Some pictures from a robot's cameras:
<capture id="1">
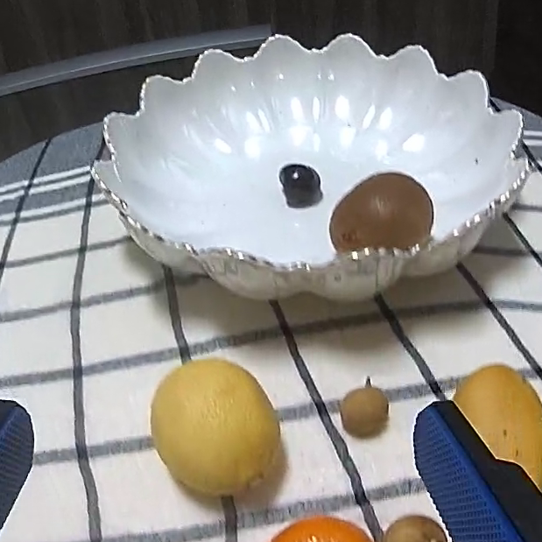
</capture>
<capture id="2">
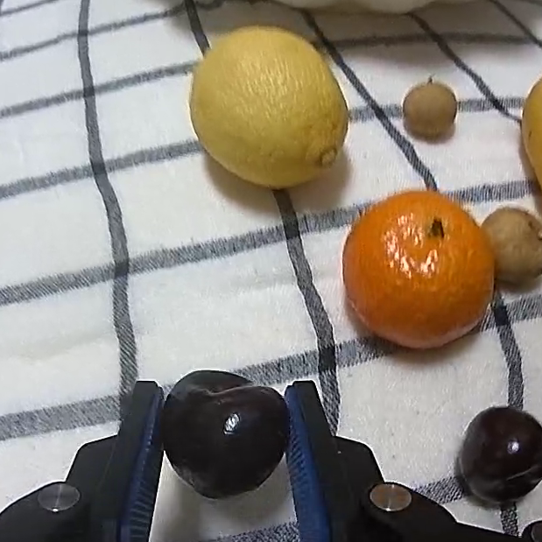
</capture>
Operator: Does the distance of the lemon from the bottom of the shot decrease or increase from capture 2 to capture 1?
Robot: decrease
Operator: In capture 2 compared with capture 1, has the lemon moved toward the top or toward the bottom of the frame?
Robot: toward the top
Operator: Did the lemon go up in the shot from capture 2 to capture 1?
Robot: no
